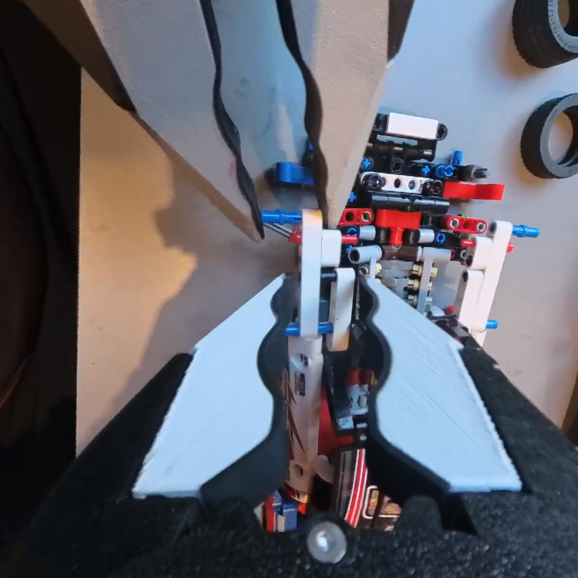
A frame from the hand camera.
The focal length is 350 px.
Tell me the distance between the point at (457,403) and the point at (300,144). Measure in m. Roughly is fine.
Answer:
0.15
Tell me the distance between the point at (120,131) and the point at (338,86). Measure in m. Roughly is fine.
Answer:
0.11
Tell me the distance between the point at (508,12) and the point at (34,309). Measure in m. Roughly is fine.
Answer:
0.33
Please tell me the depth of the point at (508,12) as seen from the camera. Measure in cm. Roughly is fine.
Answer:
18
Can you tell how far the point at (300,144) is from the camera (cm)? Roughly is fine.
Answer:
18
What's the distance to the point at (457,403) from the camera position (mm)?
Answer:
74
